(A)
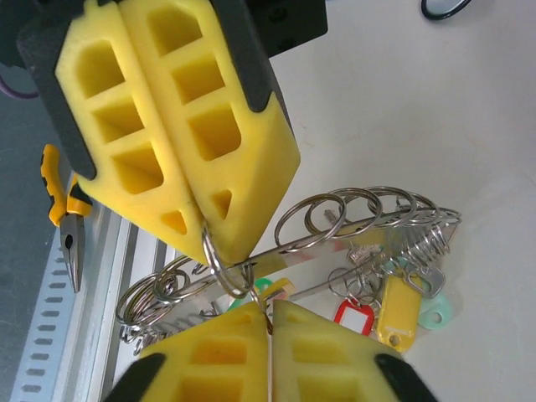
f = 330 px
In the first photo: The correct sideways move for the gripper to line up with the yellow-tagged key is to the right.
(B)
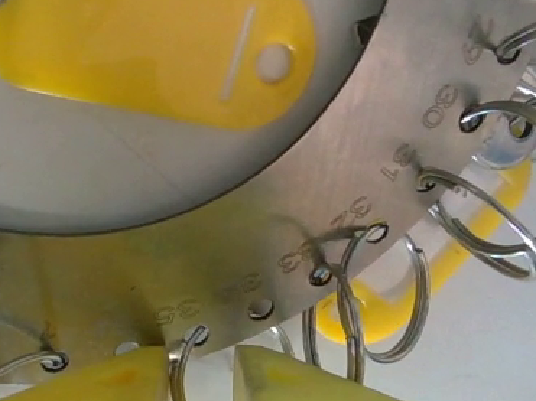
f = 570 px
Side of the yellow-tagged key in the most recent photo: left.
